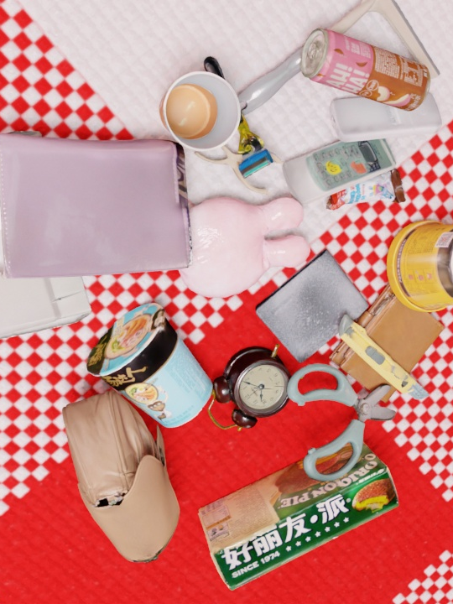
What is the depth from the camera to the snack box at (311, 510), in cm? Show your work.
Edge pixels: (210, 553), (386, 465)
Real span parallel to the image plane ≈ 25.3 cm
Apparent span = sqrt((386 - 210)^2 + (553 - 465)^2) = 197 px
Focal length ≈ 770 px
Depth = focal length * real span / apparent span = 770 * 25.3 / 197 = 98.9 cm
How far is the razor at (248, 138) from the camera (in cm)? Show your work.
Edge pixels: (203, 60), (265, 167)
Real span parallel to the image plane ≈ 14.0 cm
Apparent span = sqrt((265 - 203)^2 + (167 - 60)^2) = 124 px
Depth = focal length * real span / apparent span = 770 * 14.0 / 124 = 86.9 cm
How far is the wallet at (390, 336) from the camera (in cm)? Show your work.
Edge pixels: (423, 311), (365, 388)
Real span parallel to the image plane ≈ 12.8 cm
Apparent span = sqrt((423 - 365)^2 + (388 - 311)^2) = 96 px
Depth = focal length * real span / apparent span = 770 * 12.8 / 96 = 102.7 cm
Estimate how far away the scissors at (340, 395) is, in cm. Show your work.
Edge pixels: (327, 364), (327, 481)
Real span parallel to the image plane ≈ 14.7 cm
Apparent span = 481 - 364 = 117 px
Depth = focal length * real span / apparent span = 770 * 14.7 / 117 = 96.7 cm
